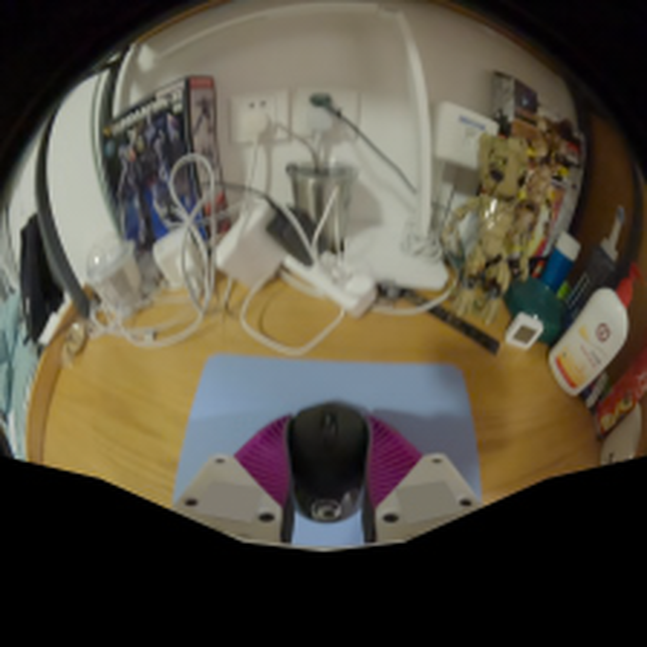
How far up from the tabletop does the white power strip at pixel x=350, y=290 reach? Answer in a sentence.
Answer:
It stands 4.2 centimeters high.
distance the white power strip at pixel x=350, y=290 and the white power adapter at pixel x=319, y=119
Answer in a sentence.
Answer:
That's roughly 24.7 centimeters.
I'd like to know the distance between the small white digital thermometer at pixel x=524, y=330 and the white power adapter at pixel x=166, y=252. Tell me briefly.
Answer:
roughly 47.7 centimeters
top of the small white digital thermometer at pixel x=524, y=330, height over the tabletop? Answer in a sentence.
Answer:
It reaches 4.2 centimeters.
